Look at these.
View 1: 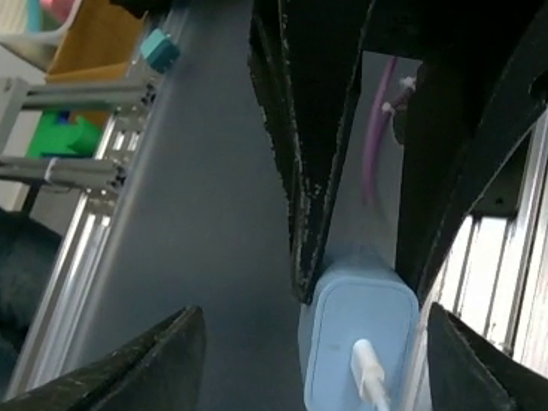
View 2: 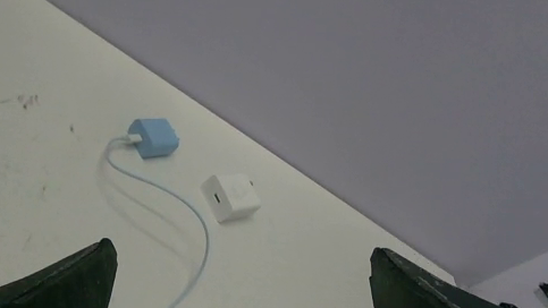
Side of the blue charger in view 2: left.
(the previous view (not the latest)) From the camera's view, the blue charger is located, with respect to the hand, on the right.
